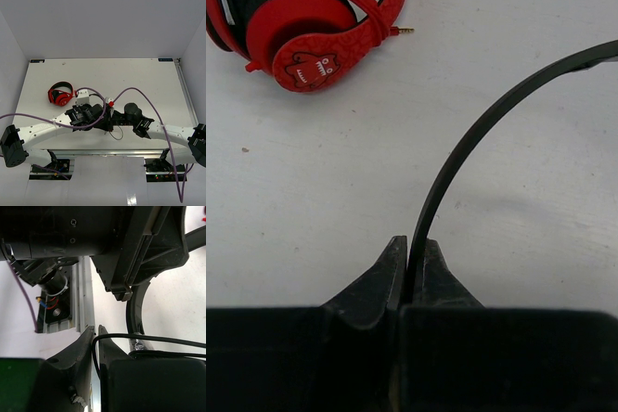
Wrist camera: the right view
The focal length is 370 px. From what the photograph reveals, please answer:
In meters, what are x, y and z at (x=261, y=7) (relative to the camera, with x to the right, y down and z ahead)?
(-0.106, -0.140, 0.261)

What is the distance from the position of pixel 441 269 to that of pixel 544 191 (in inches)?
8.69

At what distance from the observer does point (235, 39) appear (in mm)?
289

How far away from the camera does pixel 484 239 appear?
0.986 feet

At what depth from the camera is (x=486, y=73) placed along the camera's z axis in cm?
32.0

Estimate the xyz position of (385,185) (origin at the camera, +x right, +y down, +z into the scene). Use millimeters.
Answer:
(-23, -18, 319)

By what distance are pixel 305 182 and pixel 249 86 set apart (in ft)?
0.366

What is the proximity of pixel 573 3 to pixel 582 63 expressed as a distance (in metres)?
0.272

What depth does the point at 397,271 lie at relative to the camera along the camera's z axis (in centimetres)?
10.6

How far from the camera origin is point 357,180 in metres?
0.322

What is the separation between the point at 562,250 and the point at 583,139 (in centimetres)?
9.6

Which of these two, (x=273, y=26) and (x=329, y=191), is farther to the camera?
(x=329, y=191)

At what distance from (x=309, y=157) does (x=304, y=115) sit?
40 mm

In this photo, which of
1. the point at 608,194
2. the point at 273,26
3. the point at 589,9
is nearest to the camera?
the point at 273,26

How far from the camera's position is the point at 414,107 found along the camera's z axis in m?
0.325

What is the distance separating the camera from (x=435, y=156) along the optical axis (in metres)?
0.316

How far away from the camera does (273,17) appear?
0.261 metres

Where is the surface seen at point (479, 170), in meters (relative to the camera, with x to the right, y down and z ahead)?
(0.058, -0.030, 0.309)

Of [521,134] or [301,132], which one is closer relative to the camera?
[521,134]

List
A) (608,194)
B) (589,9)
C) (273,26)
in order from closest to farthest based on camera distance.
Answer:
(273,26), (608,194), (589,9)

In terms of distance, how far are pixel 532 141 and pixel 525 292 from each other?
127 mm

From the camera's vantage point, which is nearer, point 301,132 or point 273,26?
point 273,26

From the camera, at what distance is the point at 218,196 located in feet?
1.110
